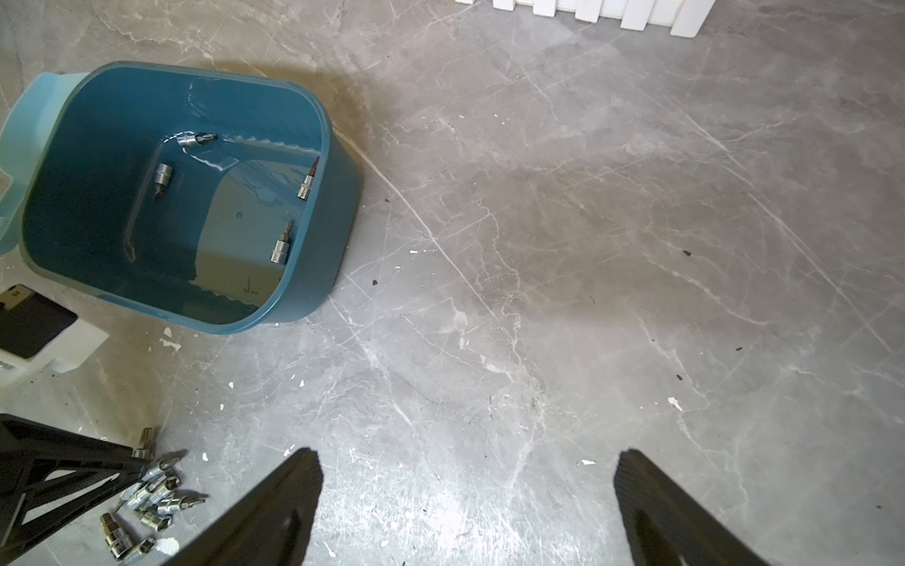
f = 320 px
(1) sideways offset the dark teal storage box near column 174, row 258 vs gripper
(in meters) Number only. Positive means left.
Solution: 0.27
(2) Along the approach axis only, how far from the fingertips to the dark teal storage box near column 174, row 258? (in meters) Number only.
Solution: 0.21
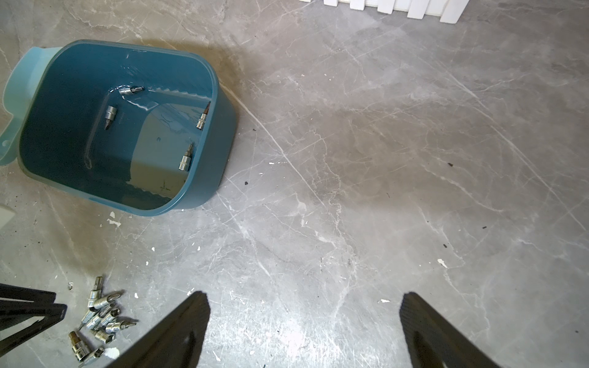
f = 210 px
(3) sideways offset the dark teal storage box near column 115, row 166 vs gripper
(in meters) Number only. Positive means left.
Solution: 0.27
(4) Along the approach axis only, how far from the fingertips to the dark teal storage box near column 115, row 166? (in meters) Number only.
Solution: 0.21
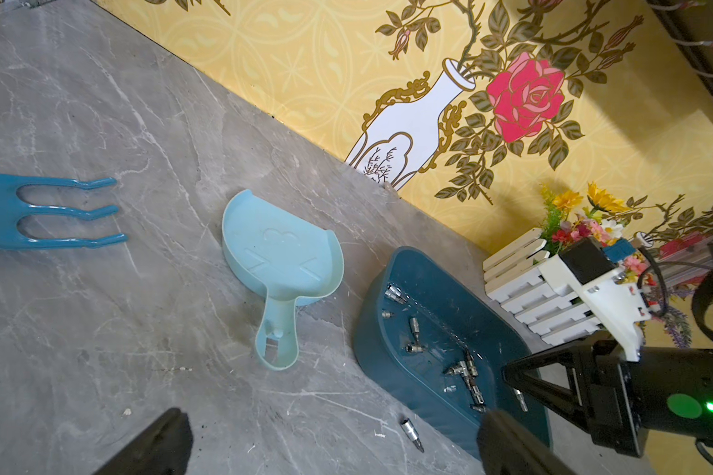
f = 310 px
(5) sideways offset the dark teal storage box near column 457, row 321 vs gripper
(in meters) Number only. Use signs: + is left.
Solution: -0.18
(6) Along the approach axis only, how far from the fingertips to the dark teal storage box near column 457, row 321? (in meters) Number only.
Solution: 0.28
